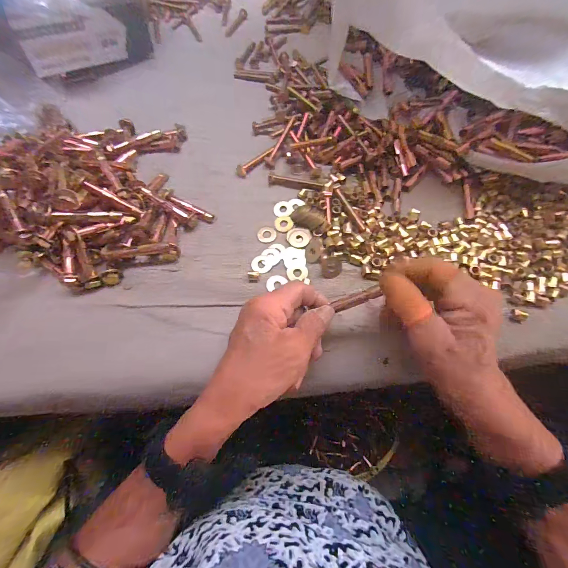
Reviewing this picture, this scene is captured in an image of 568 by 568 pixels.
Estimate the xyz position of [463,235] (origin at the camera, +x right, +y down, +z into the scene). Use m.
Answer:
(0.183, -0.050, 0.304)

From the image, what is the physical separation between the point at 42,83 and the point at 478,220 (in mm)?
557

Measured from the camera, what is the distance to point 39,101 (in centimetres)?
37.8

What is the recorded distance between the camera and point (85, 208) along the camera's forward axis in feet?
0.944

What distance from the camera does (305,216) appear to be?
0.320 metres

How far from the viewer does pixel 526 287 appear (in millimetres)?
279

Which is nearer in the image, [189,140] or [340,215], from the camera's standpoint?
[340,215]

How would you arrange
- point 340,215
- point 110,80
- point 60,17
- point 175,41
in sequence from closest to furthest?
point 340,215
point 60,17
point 110,80
point 175,41

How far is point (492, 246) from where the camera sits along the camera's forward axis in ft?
0.974

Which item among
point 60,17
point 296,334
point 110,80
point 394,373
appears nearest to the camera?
point 296,334

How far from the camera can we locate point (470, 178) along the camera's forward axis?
12.97 inches

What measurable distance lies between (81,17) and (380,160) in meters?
0.406

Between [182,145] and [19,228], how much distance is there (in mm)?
195

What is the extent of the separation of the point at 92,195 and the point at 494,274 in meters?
0.395

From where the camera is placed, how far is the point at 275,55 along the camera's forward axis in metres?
0.440

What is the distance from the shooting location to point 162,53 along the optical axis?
0.450m

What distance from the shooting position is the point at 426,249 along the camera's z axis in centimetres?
30.0

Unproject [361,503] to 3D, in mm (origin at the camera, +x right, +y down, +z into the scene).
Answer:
(74, 207, 282)

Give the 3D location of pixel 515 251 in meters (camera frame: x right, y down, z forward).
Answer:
(0.225, -0.031, 0.291)

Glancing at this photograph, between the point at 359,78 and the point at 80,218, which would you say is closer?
the point at 80,218

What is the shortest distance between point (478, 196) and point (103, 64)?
0.509 m

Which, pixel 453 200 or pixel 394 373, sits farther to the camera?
pixel 453 200

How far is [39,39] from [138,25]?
0.124 meters
